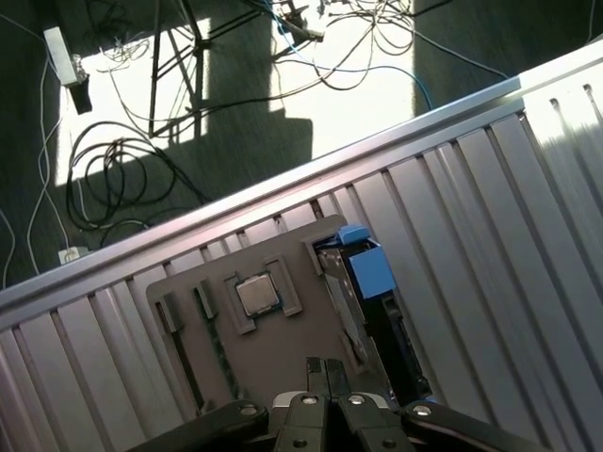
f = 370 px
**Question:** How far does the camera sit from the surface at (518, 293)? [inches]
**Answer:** Approximately 15.0 in.

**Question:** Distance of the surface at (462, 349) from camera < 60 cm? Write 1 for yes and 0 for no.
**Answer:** 1

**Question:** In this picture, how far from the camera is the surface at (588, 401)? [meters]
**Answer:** 0.377 m or so.

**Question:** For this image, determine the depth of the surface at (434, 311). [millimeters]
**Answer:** It's roughly 376 mm from the lens.

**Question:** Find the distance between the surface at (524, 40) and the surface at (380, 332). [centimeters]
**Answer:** Roughly 144.0 cm.

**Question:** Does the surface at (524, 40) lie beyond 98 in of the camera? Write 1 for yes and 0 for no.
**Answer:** 0

